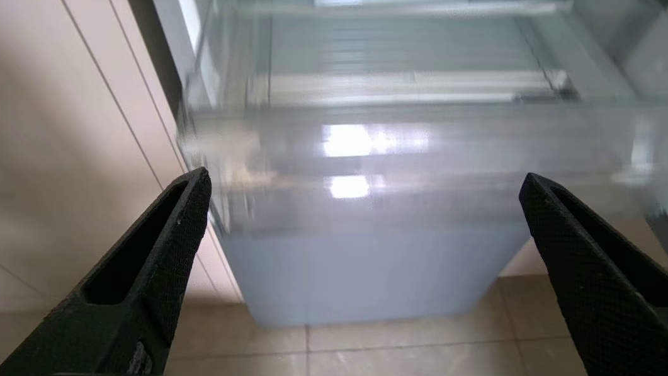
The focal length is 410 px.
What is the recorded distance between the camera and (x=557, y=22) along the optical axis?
55.0 cm

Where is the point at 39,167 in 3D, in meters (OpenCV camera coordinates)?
(-0.488, -0.034, 0.675)

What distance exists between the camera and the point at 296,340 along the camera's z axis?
1.15 metres

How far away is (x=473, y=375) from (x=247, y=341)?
2.076 ft

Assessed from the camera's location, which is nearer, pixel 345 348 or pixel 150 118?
pixel 150 118

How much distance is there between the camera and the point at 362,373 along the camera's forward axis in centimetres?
110.2

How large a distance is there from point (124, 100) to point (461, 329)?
1.03m

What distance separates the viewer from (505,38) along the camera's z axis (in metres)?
0.56

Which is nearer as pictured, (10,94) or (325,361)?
(10,94)

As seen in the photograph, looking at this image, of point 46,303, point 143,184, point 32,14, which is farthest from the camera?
point 46,303

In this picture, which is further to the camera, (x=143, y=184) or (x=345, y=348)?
(x=345, y=348)

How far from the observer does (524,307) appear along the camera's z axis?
1.20 metres

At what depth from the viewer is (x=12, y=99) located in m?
0.56

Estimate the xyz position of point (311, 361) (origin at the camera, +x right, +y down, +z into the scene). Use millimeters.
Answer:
(-62, 481, 1120)

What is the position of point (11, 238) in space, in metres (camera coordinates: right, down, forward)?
(-0.669, 0.105, 0.840)

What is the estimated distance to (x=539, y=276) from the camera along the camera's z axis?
1.24 metres

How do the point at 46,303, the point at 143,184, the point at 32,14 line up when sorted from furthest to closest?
1. the point at 46,303
2. the point at 143,184
3. the point at 32,14

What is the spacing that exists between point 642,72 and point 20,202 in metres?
0.98

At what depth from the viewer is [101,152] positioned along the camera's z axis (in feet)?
2.17

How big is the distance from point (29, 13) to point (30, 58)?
6.7 centimetres

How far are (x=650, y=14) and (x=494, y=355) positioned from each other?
946 mm

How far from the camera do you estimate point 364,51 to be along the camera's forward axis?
1.831 ft

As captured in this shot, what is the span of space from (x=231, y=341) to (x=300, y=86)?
86.3cm
